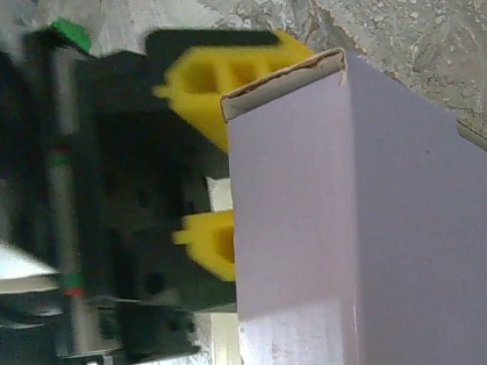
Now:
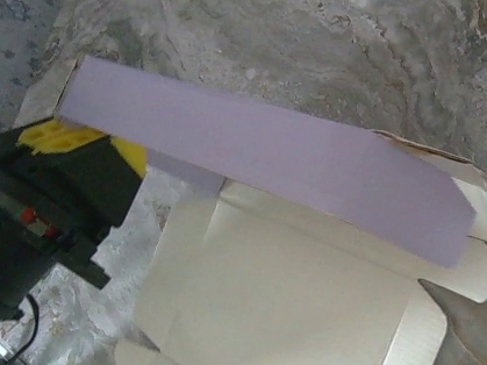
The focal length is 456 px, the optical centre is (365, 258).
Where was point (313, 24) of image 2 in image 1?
out of view
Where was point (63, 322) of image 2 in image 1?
hidden
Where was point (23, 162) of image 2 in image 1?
moved
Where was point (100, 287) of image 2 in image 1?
moved
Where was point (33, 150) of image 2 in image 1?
moved
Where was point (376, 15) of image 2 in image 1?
out of view
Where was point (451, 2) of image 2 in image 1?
out of view
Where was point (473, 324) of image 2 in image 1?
out of view
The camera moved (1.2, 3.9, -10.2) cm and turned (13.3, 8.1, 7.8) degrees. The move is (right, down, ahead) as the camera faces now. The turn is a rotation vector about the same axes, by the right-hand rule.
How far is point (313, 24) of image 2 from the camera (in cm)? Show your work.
In image 1: out of view, so can't triangulate
Depth ≈ 38.8 cm
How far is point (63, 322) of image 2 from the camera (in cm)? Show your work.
In image 1: hidden, so can't triangulate
Depth ≈ 46.9 cm
